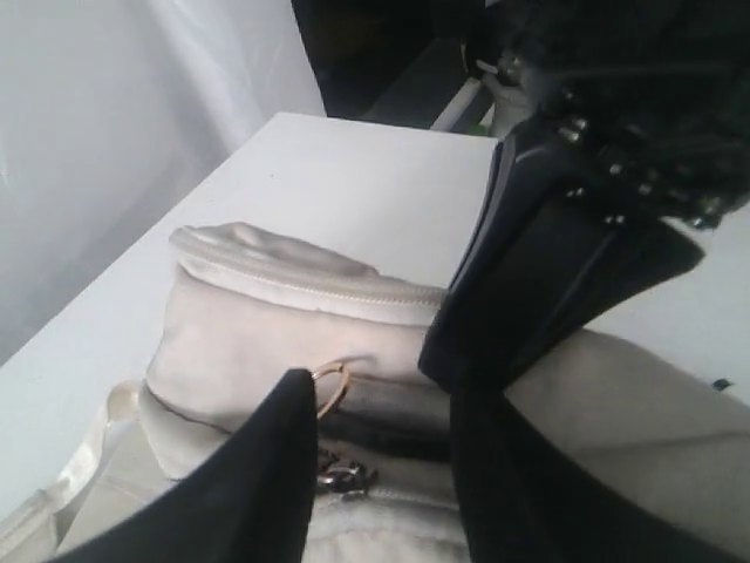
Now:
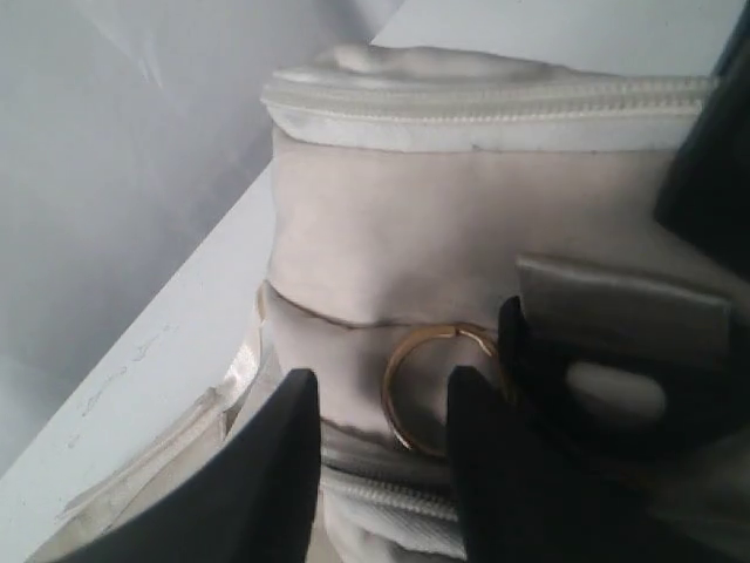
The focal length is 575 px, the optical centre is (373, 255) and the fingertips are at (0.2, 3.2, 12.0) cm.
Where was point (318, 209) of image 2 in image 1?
[202, 329]
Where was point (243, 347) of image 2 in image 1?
[81, 448]
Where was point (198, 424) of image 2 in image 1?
[25, 526]
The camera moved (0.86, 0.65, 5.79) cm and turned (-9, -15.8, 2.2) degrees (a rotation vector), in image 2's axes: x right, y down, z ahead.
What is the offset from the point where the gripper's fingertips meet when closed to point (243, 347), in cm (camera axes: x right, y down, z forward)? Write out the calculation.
In image 1: (81, 448)
Lens distortion: small, but there's too little parallax to triangulate reliably
Estimated depth: about 34.2 cm
Right of the camera = (x - centre x) * depth / focal length = (243 - 373) * 34.2 / 575 = -7.7 cm
Down from the camera = (y - centre y) * depth / focal length = (347 - 255) * 34.2 / 575 = 5.5 cm
Offset = (right, down, depth) - fingertips = (-7.7, 5.5, 34.2) - (0.2, 3.2, 12.0) = (-7.9, 2.3, 22.2) cm
Would the fingertips close on that exact spot? no
